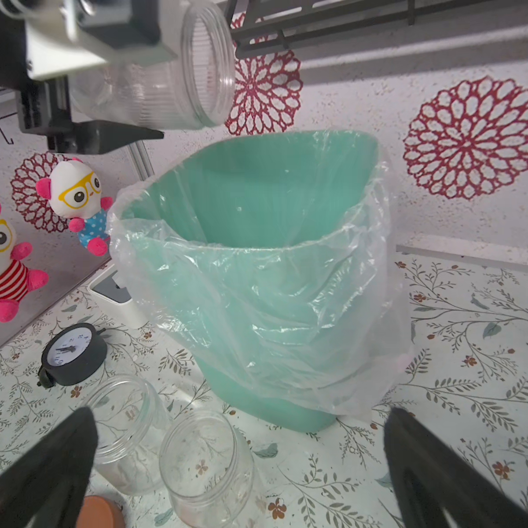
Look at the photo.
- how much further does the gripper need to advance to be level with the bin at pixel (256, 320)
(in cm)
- 9.8 centimeters forward.
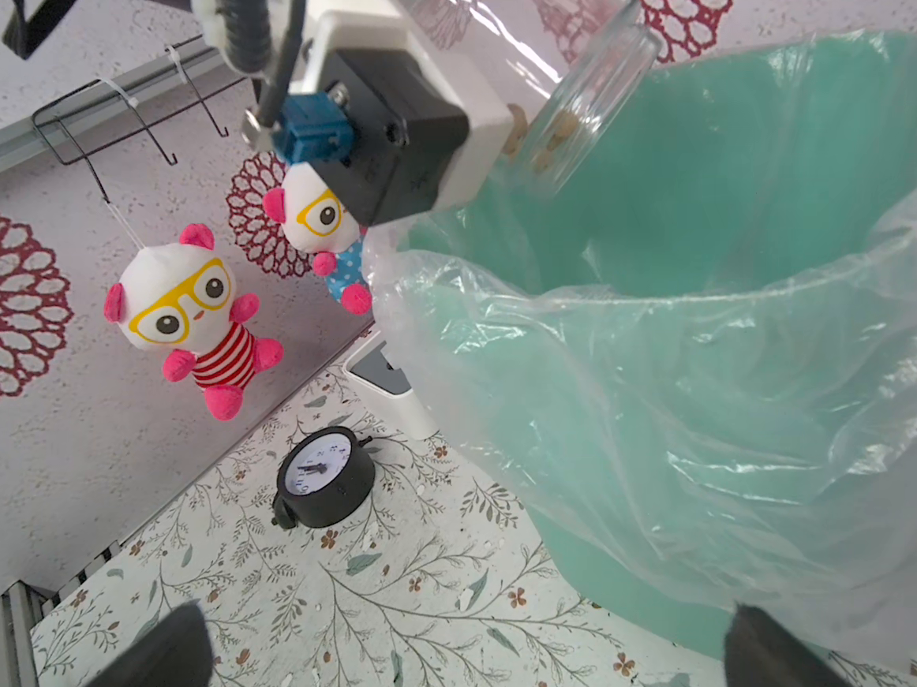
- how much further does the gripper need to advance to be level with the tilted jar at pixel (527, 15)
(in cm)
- 15.3 centimeters forward.
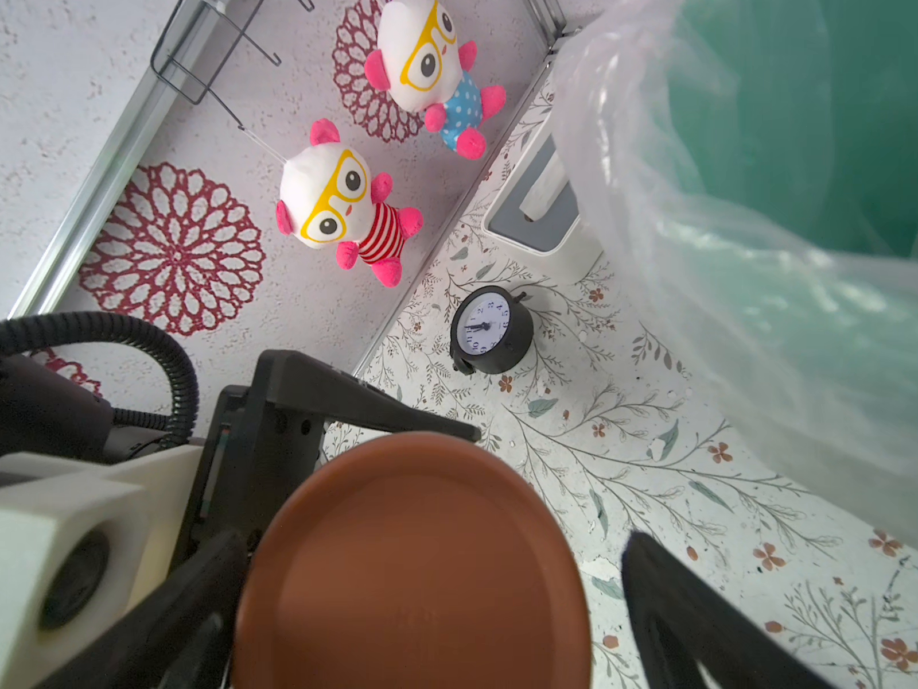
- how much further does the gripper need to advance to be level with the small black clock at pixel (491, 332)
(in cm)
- 31.5 centimeters forward.
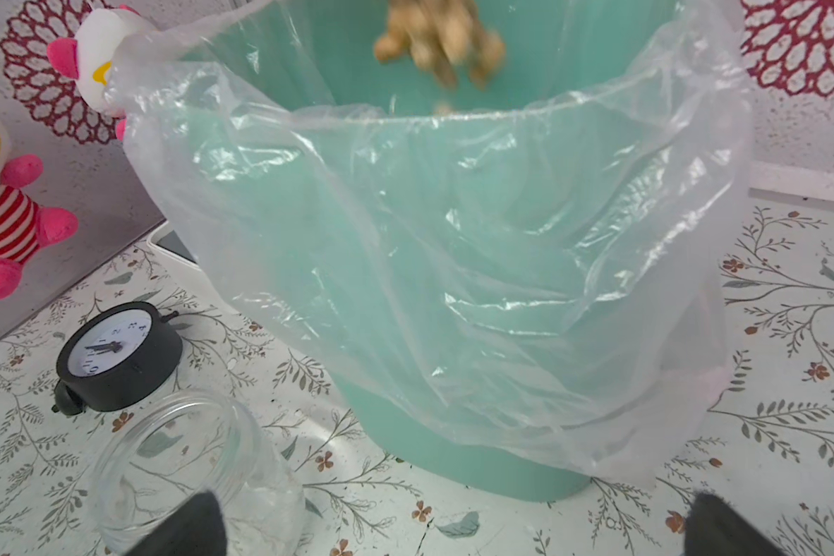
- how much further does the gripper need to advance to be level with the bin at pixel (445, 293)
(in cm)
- 7.2 centimeters forward.
